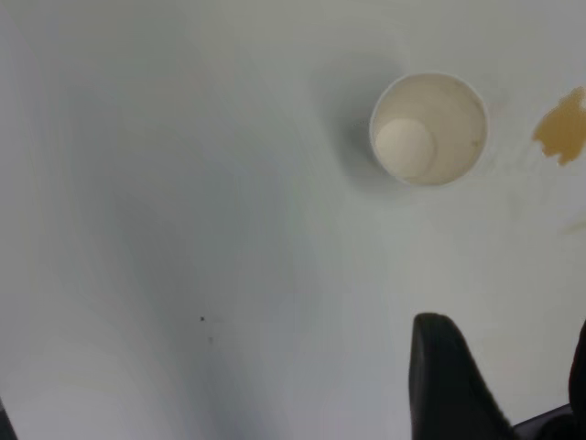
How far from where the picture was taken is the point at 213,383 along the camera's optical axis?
548 mm

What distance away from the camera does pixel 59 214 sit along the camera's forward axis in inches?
21.68

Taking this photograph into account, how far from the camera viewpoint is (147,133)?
1.799ft

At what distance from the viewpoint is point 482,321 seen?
54.1 cm

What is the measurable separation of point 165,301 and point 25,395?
0.165m

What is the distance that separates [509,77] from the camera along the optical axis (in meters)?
0.540

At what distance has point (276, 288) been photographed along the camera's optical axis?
1.792 feet

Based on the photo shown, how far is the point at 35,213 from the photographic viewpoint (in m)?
0.551

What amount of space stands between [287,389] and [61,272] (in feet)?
0.810

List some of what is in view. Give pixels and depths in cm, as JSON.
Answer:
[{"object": "cup", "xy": [428, 128], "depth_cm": 54.2}, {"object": "stain", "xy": [561, 126], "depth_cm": 53.9}]

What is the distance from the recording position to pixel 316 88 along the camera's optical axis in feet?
1.785

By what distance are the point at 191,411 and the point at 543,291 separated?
1.172ft

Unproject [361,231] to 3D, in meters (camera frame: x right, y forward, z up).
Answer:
(0.060, 0.544, -0.005)

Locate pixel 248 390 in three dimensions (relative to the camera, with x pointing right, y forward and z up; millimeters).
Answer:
(-49, 547, -159)

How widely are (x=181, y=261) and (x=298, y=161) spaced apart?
0.150 meters
